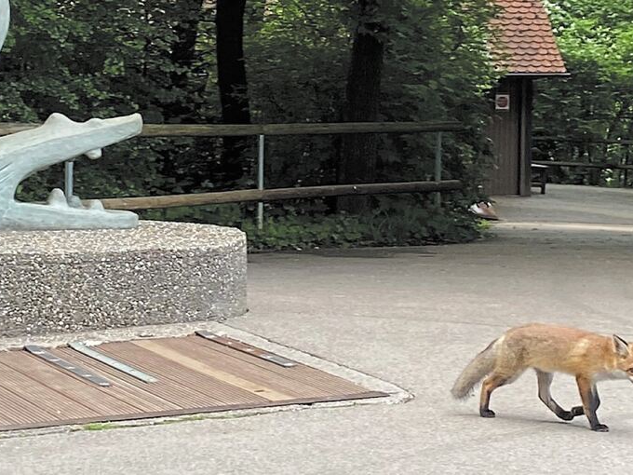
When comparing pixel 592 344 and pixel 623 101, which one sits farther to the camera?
pixel 623 101

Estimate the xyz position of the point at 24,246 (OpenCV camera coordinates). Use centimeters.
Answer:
(-177, 5, 895)

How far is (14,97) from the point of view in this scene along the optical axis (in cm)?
1598

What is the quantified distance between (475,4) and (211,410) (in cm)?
1187

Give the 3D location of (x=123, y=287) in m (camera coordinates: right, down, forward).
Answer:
(-1.18, 0.30, 8.97)

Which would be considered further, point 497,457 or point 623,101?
point 623,101

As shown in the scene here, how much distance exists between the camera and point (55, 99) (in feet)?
55.0

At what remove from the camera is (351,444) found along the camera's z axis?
6.22 metres

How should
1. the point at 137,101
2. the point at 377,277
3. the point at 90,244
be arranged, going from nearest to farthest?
the point at 90,244
the point at 377,277
the point at 137,101

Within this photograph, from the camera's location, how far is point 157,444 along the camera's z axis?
617 cm

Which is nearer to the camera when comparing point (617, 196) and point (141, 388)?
point (141, 388)

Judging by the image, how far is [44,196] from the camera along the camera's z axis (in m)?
15.6

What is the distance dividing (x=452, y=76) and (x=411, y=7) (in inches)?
75.4

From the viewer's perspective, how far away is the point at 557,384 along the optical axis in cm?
769

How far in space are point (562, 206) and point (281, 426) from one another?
72.2ft

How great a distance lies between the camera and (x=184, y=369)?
7.78 metres

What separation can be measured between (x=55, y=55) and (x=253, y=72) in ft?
9.67

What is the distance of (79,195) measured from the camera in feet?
52.3

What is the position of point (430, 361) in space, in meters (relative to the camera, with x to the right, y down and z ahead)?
(0.64, 0.70, 8.21)

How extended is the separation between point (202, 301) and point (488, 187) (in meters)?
21.0

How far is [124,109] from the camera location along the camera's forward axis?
1812 cm

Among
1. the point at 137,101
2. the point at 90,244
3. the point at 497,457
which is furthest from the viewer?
the point at 137,101

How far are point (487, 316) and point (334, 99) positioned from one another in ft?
27.8
